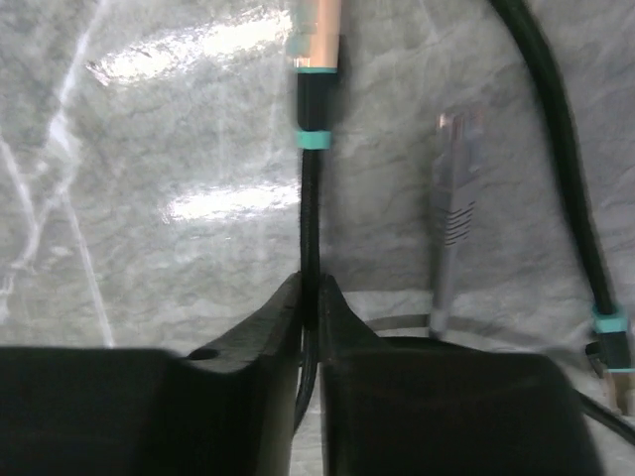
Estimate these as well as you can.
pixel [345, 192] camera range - 13.2 cm
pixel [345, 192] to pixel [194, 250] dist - 6.7 cm
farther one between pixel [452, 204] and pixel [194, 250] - pixel [194, 250]
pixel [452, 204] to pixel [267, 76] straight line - 7.1 cm
